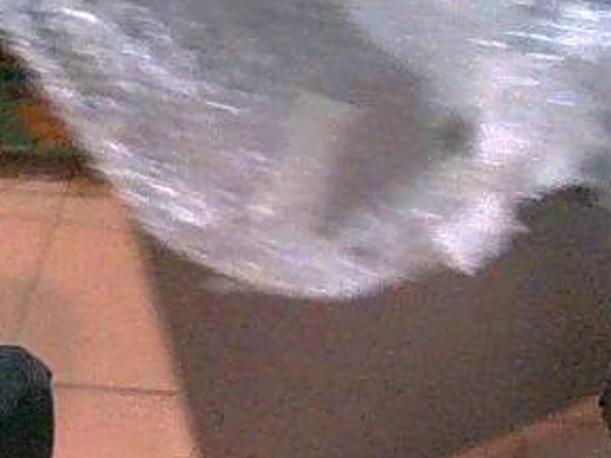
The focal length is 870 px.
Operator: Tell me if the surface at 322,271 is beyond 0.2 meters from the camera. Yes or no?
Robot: yes
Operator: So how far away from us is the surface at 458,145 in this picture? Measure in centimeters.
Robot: 34.6 centimeters
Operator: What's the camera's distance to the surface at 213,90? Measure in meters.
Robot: 0.334 meters
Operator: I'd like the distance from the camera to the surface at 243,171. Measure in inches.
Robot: 13.9 inches
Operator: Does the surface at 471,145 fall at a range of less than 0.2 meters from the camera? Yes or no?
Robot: no
